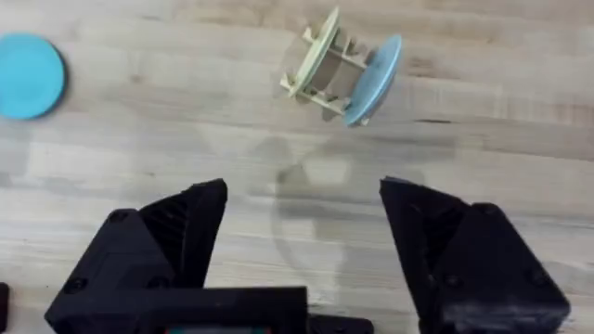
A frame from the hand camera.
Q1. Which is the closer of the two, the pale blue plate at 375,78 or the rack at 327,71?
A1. The pale blue plate

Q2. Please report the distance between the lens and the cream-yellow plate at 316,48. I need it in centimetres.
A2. About 37.2 cm

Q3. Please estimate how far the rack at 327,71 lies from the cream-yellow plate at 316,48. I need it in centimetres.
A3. About 8.6 cm

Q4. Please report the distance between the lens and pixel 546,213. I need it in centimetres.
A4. About 45.8 cm

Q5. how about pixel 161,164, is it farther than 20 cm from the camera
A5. Yes

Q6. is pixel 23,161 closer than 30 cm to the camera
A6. No

